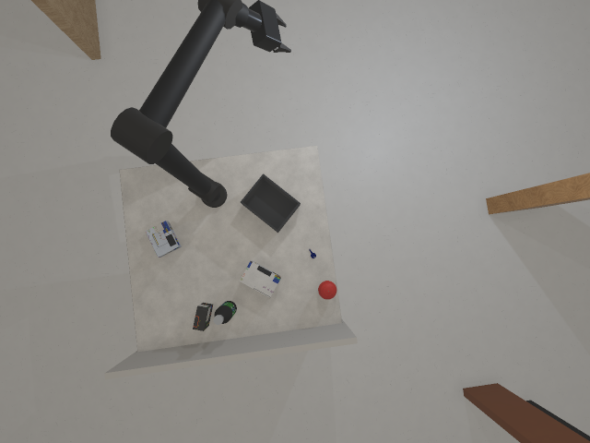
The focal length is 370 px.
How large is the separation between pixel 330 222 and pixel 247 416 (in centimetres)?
113.9

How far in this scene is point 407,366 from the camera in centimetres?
202.6

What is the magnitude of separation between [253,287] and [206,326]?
22.2 cm

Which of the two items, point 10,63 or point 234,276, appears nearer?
point 234,276

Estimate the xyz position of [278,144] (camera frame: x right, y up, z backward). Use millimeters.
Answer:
(-92, 438, -2097)

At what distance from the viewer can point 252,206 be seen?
145.1cm

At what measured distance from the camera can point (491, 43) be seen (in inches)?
85.70

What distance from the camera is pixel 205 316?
1323mm

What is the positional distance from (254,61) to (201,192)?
1251 millimetres

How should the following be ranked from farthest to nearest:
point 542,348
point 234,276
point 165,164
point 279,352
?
point 542,348 > point 234,276 > point 279,352 > point 165,164

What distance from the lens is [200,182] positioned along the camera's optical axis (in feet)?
3.596

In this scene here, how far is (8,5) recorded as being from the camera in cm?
211.4

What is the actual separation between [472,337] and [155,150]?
78.59 inches

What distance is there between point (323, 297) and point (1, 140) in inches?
78.95

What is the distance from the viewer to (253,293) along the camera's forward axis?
142.9cm

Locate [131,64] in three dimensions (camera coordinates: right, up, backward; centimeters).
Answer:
(-93.5, 89.8, -210.8)

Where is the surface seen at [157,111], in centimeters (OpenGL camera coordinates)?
(-26.5, 21.2, -70.9)

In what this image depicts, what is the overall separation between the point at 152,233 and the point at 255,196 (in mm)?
417

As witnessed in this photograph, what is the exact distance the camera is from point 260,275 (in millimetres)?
1379

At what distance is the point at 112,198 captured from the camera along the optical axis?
6.722 feet

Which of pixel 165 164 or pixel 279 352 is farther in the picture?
pixel 279 352

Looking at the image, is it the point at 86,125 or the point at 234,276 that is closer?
the point at 234,276

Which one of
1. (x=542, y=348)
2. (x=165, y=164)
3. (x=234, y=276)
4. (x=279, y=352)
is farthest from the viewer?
(x=542, y=348)
